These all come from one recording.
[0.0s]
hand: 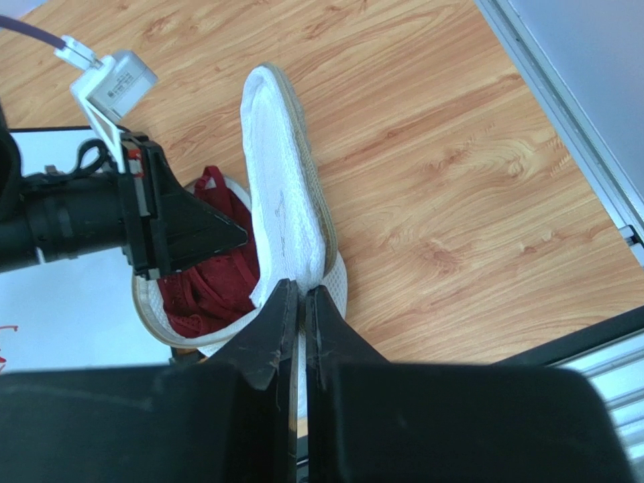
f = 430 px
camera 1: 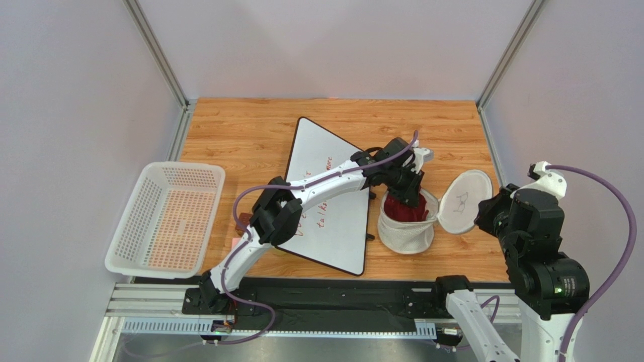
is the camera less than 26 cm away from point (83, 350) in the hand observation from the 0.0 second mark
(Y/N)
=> N
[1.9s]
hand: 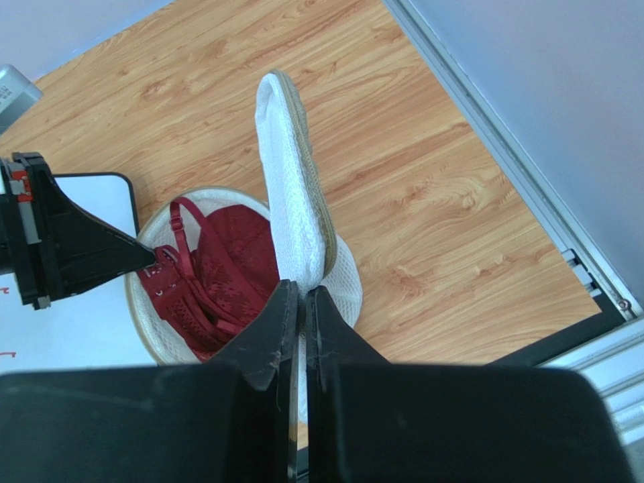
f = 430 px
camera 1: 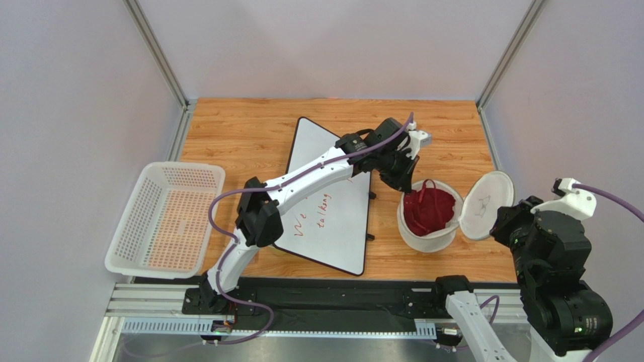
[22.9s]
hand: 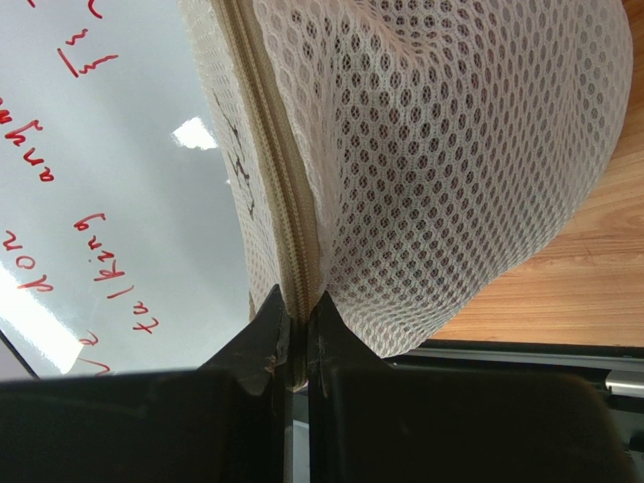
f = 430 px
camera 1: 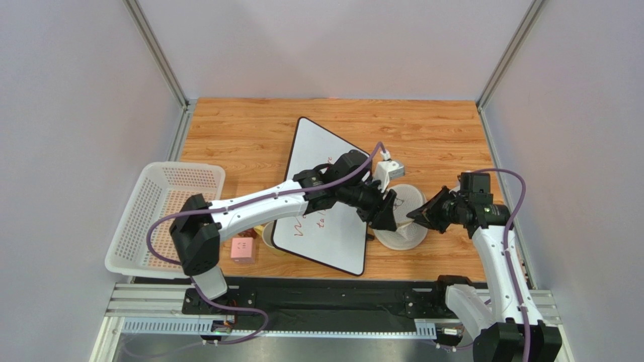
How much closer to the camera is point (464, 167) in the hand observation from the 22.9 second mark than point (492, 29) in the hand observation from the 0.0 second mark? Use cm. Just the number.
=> 35.2
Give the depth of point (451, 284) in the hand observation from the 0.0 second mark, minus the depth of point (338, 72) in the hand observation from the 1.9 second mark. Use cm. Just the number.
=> -15.6
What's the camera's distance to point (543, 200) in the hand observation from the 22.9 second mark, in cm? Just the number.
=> 15.0
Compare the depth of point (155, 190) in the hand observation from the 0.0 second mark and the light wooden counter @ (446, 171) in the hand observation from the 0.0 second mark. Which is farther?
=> light wooden counter @ (446, 171) in the hand observation from the 0.0 second mark
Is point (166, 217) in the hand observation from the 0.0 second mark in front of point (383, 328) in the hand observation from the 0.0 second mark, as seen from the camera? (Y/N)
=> Y
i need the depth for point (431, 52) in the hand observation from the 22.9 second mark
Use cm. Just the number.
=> 10.7
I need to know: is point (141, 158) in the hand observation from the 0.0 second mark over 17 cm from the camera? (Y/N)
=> Y
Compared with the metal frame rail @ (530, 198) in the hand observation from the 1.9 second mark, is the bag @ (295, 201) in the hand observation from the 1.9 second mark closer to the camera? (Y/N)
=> Y
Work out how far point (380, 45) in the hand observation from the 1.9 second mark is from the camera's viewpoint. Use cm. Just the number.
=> 59.2
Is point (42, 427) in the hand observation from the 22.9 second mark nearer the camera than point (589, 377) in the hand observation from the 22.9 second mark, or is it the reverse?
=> point (42, 427) in the hand observation from the 22.9 second mark
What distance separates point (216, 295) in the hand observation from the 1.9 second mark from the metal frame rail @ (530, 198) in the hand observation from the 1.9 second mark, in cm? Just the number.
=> 36.8
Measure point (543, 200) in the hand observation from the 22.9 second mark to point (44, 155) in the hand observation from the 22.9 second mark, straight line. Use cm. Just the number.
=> 30.7
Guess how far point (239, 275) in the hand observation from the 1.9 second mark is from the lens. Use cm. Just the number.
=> 34.6
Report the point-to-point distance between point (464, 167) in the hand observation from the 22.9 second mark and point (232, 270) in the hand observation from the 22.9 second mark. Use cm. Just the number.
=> 22.9
